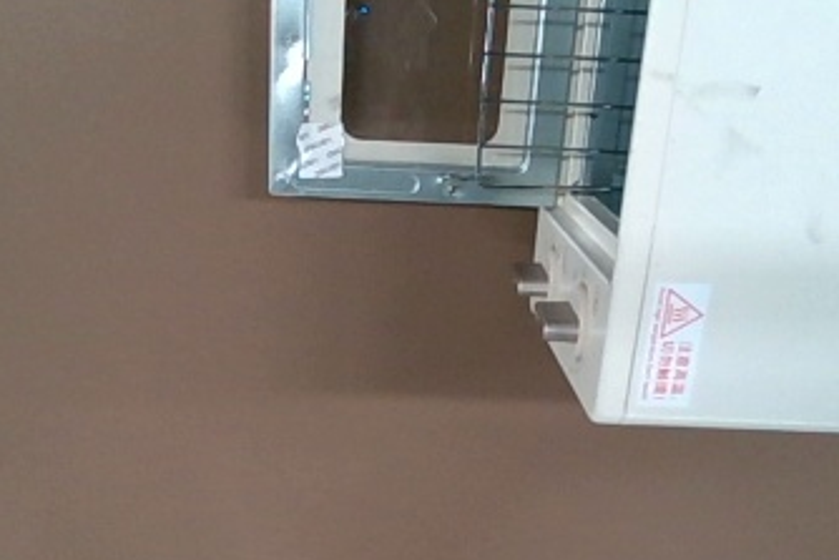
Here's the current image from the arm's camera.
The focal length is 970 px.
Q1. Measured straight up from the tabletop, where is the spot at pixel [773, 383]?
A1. 207 mm

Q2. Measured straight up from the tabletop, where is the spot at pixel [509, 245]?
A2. 0 mm

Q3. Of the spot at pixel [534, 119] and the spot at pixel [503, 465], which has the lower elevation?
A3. The spot at pixel [503, 465]

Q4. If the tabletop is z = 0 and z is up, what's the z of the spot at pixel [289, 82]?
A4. 31 mm

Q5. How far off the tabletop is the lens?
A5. 586 mm

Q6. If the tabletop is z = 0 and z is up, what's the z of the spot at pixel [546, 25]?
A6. 30 mm

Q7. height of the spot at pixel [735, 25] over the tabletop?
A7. 208 mm

